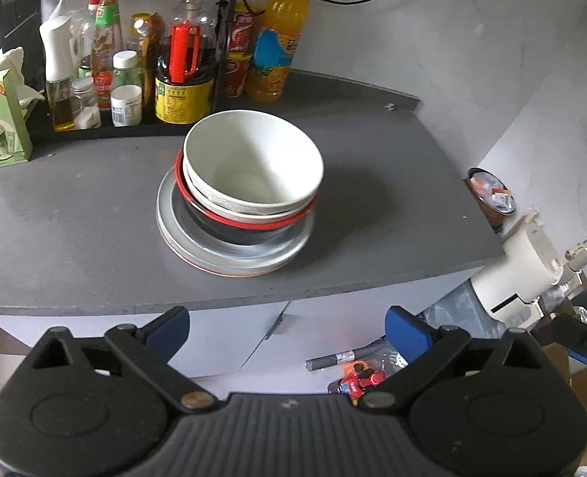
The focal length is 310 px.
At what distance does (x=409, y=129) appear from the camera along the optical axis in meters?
0.756

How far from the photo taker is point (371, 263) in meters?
0.456

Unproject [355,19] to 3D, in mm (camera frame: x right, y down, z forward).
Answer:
(144, -500, 568)

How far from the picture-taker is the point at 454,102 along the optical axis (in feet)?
2.789

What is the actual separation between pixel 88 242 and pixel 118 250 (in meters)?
0.047

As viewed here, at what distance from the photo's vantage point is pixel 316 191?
323 mm

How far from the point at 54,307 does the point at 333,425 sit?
1.241 feet

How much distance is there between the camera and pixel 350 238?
47.2 centimetres

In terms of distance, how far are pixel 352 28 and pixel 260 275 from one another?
595mm

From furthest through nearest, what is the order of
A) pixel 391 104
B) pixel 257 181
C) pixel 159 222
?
pixel 391 104 → pixel 257 181 → pixel 159 222

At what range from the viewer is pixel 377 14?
0.560m

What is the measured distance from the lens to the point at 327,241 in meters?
0.454

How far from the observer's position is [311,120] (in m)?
0.632

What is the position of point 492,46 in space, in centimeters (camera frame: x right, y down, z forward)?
(61.1, -58.6, 66.0)

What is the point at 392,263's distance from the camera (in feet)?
1.531

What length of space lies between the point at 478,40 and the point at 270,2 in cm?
62.9

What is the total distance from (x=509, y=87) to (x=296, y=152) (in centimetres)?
99.9

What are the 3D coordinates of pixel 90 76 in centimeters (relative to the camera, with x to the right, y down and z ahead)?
(-33.0, -26.4, 37.2)

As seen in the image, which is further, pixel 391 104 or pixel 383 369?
pixel 383 369

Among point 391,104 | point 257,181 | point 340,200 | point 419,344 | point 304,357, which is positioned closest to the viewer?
point 419,344

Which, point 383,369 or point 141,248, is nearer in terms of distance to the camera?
point 141,248

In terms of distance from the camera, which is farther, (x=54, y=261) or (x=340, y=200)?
(x=340, y=200)

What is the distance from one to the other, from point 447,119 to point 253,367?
1.064 metres
